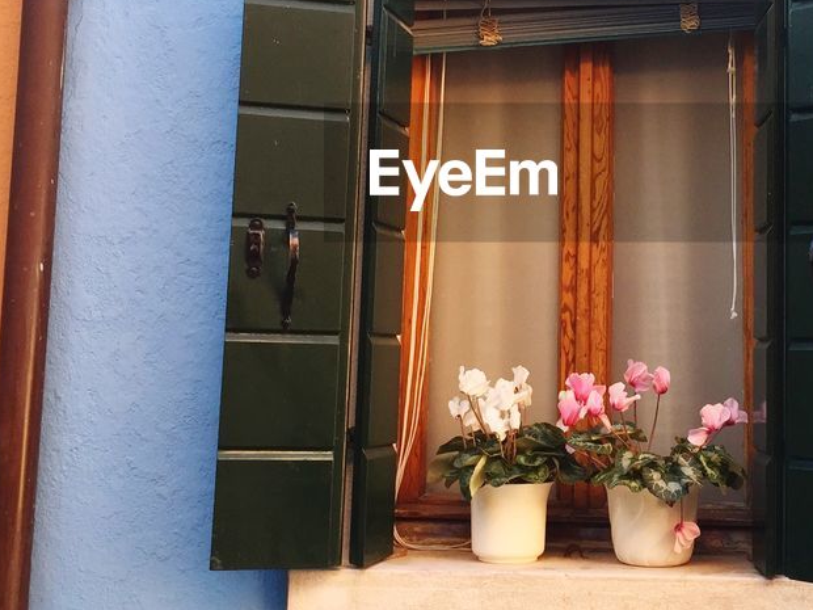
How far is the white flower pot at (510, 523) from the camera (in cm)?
366.0
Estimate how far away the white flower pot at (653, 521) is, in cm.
365.2
